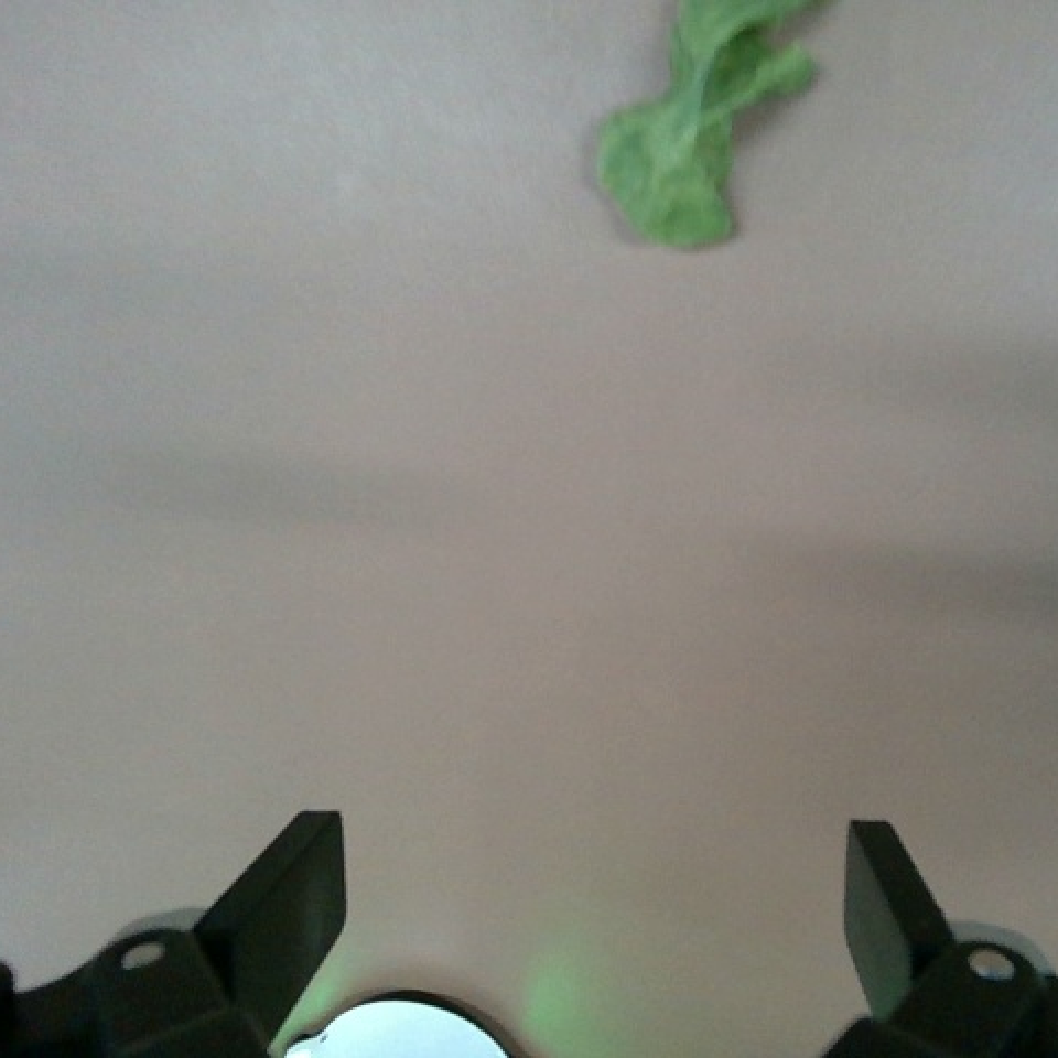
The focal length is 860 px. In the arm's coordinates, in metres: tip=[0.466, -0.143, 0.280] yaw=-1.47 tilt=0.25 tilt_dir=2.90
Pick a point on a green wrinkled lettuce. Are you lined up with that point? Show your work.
Green wrinkled lettuce: at (666, 148)
Spot straight below the gripper: (678, 477)
Offset right in the image ≈ -0.002 m
Offset up in the image ≈ 0.151 m
Image right, in the arm's axes = (cos(yaw), sin(yaw)) = (cos(-1.47), sin(-1.47)) = (0.101, -0.995)
Image up, in the arm's axes = (-sin(yaw), cos(yaw)) = (0.995, 0.101)
Move = offset right × image right + offset up × image up = -0.002 × (0.101, -0.995) + 0.151 × (0.995, 0.101) = (0.150, 0.017) m
Goal = tip + move = (0.466, -0.143) + (0.150, 0.017) = (0.616, -0.126) m
Length of the move = √(0.150² + 0.017²) = 0.151 m
Lined up (within 0.02 m)? 0.151 ≥ 0.02, so no
